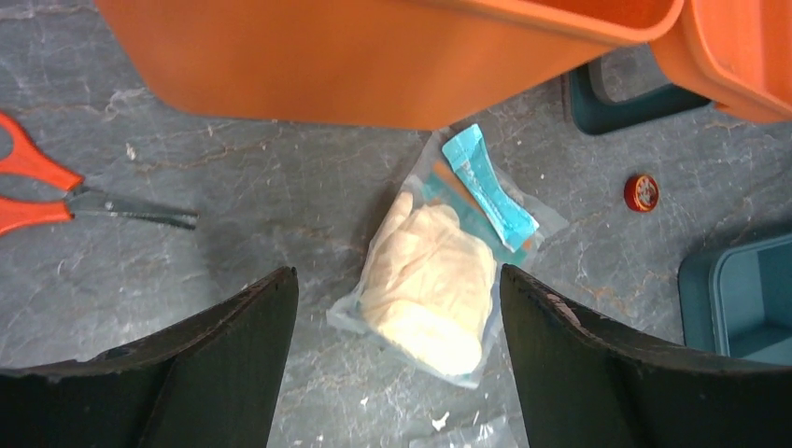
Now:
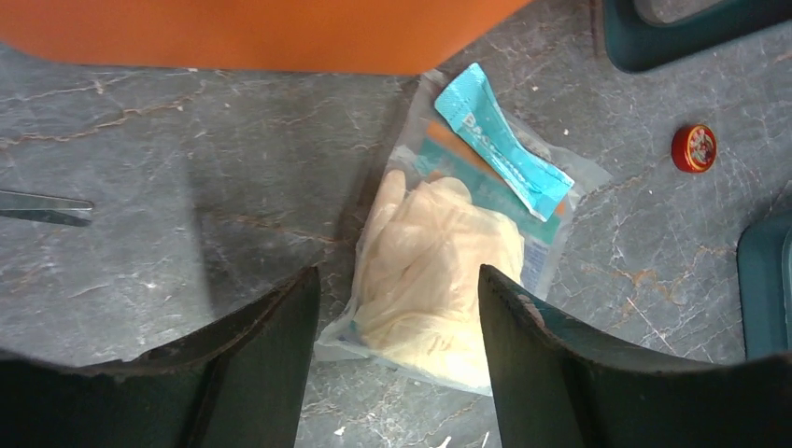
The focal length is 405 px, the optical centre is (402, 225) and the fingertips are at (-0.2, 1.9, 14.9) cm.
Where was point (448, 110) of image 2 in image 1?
[451, 155]
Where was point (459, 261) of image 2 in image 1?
[444, 269]
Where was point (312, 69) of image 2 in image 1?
[357, 123]
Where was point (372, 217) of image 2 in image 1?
[385, 223]
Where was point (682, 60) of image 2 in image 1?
[632, 126]
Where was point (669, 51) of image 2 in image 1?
[621, 119]
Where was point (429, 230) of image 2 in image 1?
[425, 241]
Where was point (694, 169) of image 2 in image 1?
[641, 209]
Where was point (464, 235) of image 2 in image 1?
[451, 251]
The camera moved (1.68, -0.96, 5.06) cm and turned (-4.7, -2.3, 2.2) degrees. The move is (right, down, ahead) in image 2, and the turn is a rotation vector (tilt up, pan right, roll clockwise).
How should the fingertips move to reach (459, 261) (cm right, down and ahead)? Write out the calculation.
In image 1: (444, 269)
Lens distortion: small
Corrected for the turn = (444, 269) rotated by (4.7, 2.3, -2.2) degrees = (461, 234)
Parallax in y = 234 - 261 = -27 px
Pixels from centre = 234 - 225 = 9 px
Depth = (focal length · move down - pixels from centre · move ahead) / parallax = (405 · (-0.96) - 9 · 5.06) / (-27) = (-388.8 - 45.54) / (-27) = -434.34 / (-27) = 16.1 cm
Right of the camera = (x - centre x) · depth / focal length = (459 - 402) · 16.1 / 405 = 2.3 cm
Down from the camera = (y - centre y) · depth / focal length = (261 - 225) · 16.1 / 405 = 1.4 cm
Offset = (right, down, depth) - fingertips = (2.3, 1.4, 16.1) - (-0.2, 1.9, 14.9) = (2.5, -0.5, 1.2) cm
Between the fingers? maybe
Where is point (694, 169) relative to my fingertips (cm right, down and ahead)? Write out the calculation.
In image 1: (641, 209)
Lens distortion: small
Corrected for the turn = (641, 209) rotated by (4.7, 2.3, -2.2) degrees = (664, 165)
Parallax in x = 664 - 694 = -30 px
Pixels from centre = 664 - 402 = 262 px
Depth = (focal length · move right - pixels from centre · move ahead) / parallax = (405 · 1.68 - 262 · 5.06) / (-30) = (680.4 - 1325.72) / (-30) = -645.32 / (-30) = 21.5 cm
Right of the camera ≈ 15.7 cm
Down from the camera ≈ -3.0 cm
Offset = (right, down, depth) - fingertips = (15.7, -3.0, 21.5) - (-0.2, 1.9, 14.9) = (15.9, -4.9, 6.6) cm
Between the fingers? no
